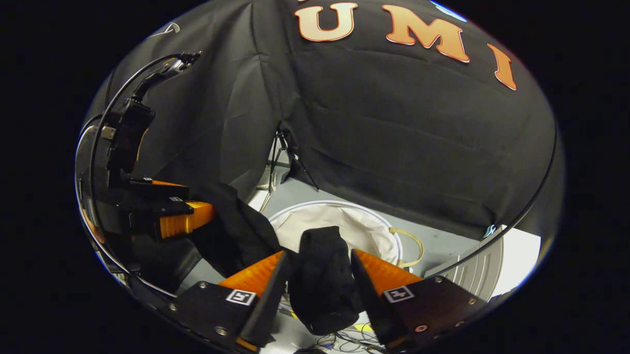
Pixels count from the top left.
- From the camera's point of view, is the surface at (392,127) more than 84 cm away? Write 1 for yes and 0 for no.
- 0
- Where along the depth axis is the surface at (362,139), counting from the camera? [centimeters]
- 79.5 cm
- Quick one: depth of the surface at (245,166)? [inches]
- 43.4 in
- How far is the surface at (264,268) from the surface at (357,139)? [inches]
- 31.8 in
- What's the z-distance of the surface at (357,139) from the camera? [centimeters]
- 81.3 cm
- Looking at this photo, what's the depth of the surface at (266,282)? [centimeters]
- 8.6 cm
